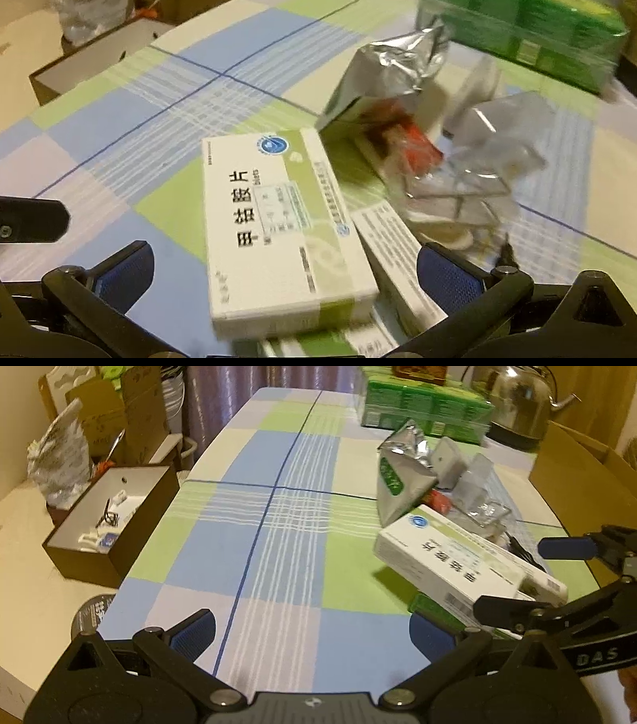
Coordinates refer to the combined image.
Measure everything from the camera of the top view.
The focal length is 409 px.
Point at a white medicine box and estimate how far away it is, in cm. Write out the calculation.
Pixel: (281, 224)
Edge pixels: (205, 241), (350, 228)
Apparent size = √((350 − 205)² + (241 − 228)²) = 146 px
Physical size ≈ 6.7 cm
Depth = focal length × physical size ÷ apparent size = 409 × 6.7 ÷ 146 = 18.8 cm
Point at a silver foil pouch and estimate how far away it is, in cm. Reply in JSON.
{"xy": [395, 66], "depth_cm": 31.3}
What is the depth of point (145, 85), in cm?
39.0
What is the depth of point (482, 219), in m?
0.220
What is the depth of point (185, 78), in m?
0.399
